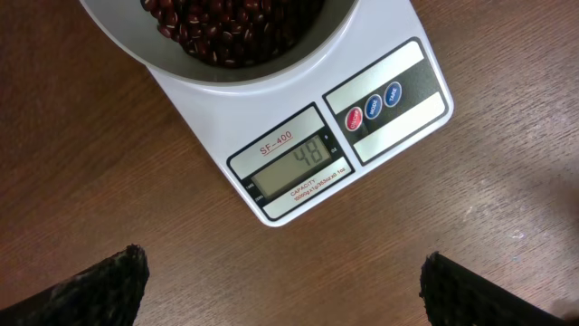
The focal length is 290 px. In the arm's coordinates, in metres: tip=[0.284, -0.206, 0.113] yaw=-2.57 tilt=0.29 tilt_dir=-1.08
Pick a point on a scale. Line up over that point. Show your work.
Scale: at (398, 136)
Spot straight below the gripper: (285, 187)
Error right in the picture ≈ 0.075 m
Error up in the picture ≈ 0.035 m
Picture right, in the arm's axes = (cos(yaw), sin(yaw)) = (cos(-2.57), sin(-2.57)) = (-0.841, -0.541)
Picture up, in the arm's axes = (-sin(yaw), cos(yaw)) = (0.541, -0.841)
Move = error right × picture right + error up × picture up = 0.075 × (-0.841, -0.541) + 0.035 × (0.541, -0.841) = (-0.044, -0.070) m
Goal = tip + move = (0.284, -0.206) + (-0.044, -0.070) = (0.240, -0.276) m
Distance to move = √((-0.044)² + (-0.070)²) = 0.083 m
Lined up before moving (within 0.02 m)? 0.083 ≥ 0.02, so no
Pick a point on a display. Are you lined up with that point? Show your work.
Display: at (298, 170)
Spot straight below the gripper: (285, 187)
Error right in the picture ≈ 0.009 m
Error up in the picture ≈ 0.012 m
Picture right, in the arm's axes = (cos(yaw), sin(yaw)) = (cos(-2.57), sin(-2.57)) = (-0.841, -0.541)
Picture up, in the arm's axes = (-sin(yaw), cos(yaw)) = (0.541, -0.841)
Move = error right × picture right + error up × picture up = 0.009 × (-0.841, -0.541) + 0.012 × (0.541, -0.841) = (-0.001, -0.015) m
Goal = tip + move = (0.284, -0.206) + (-0.001, -0.015) = (0.283, -0.221) m
Distance to move = √((-0.001)² + (-0.015)²) = 0.015 m
Lined up (within 0.02 m)? 0.015 < 0.02, so yes
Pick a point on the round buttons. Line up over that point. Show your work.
Round buttons: at (373, 101)
Spot straight below the gripper: (285, 187)
Error right in the picture ≈ 0.056 m
Error up in the picture ≈ 0.057 m
Picture right, in the arm's axes = (cos(yaw), sin(yaw)) = (cos(-2.57), sin(-2.57)) = (-0.841, -0.541)
Picture up, in the arm's axes = (-sin(yaw), cos(yaw)) = (0.541, -0.841)
Move = error right × picture right + error up × picture up = 0.056 × (-0.841, -0.541) + 0.057 × (0.541, -0.841) = (-0.016, -0.078) m
Goal = tip + move = (0.284, -0.206) + (-0.016, -0.078) = (0.268, -0.284) m
Distance to move = √((-0.016)² + (-0.078)²) = 0.080 m
Lined up before moving (within 0.02 m)? 0.080 ≥ 0.02, so no
